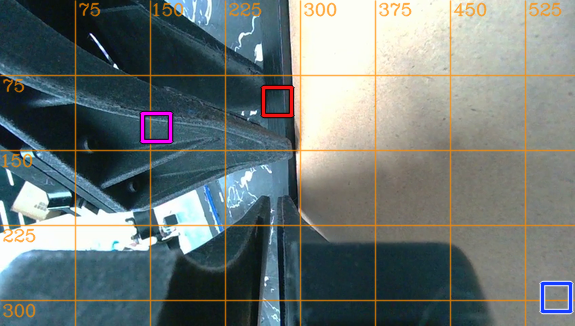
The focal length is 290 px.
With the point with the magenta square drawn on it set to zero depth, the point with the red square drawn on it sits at 29 mm.
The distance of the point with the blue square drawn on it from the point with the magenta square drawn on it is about 127 mm.
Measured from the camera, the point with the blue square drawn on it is 67 mm away.
